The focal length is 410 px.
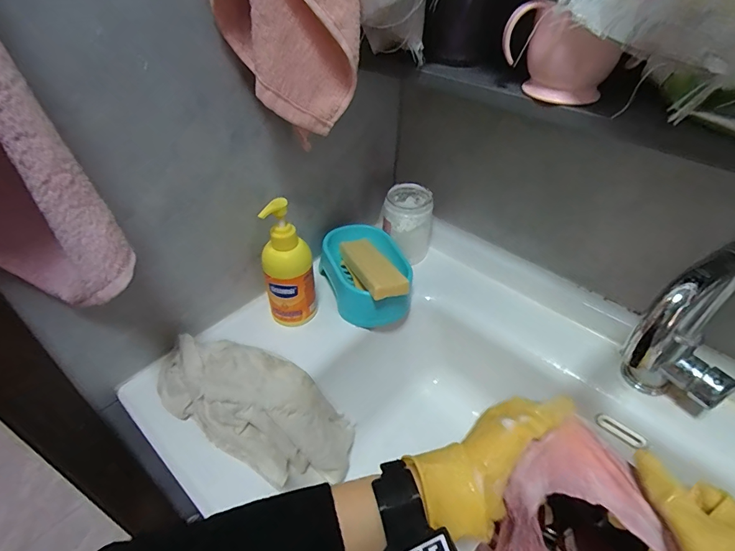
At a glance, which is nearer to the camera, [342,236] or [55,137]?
[55,137]

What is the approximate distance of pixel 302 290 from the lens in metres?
0.51

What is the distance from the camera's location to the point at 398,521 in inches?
12.41

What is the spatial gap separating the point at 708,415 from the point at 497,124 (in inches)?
16.44

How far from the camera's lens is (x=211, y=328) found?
0.53m

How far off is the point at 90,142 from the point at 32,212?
73mm

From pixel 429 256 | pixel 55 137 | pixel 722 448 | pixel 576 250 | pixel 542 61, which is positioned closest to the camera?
pixel 55 137

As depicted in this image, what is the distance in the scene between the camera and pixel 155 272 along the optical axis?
433 millimetres

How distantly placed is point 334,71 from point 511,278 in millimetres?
379

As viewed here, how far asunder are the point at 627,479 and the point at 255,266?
45.7 cm

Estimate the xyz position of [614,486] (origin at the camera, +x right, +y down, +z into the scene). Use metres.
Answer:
(0.202, 0.173, 0.333)

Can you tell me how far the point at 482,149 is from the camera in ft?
1.82

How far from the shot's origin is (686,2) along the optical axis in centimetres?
24.4

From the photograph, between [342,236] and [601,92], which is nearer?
[601,92]

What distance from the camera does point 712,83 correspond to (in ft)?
0.85

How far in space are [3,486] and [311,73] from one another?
135.8 cm

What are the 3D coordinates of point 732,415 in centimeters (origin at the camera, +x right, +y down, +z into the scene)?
(39.6, 15.2, 43.9)

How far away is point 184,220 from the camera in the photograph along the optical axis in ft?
1.40

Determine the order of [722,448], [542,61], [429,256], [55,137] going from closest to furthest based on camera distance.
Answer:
[55,137], [542,61], [722,448], [429,256]

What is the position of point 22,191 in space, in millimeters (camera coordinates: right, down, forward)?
(-238, -58, 280)

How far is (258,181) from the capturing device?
0.49 m

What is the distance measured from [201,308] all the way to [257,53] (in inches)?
11.91

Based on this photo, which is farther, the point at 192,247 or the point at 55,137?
the point at 192,247
